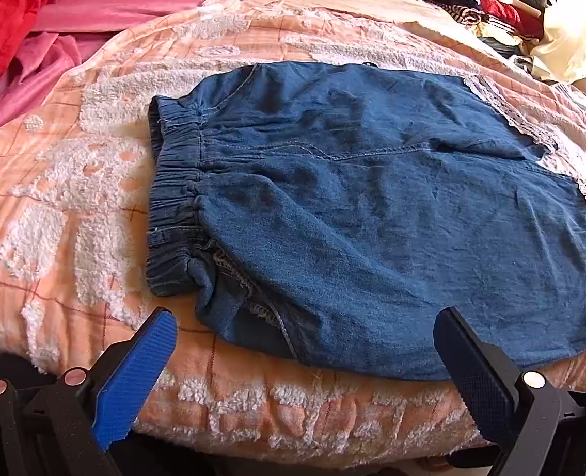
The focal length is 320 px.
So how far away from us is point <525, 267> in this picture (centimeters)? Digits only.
20.5
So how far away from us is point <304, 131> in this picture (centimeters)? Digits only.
26.5
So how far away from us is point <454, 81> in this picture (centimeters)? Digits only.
41.9
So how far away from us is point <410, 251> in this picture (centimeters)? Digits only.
20.4
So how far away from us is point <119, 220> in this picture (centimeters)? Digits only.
20.2
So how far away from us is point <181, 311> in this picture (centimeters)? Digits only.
17.9
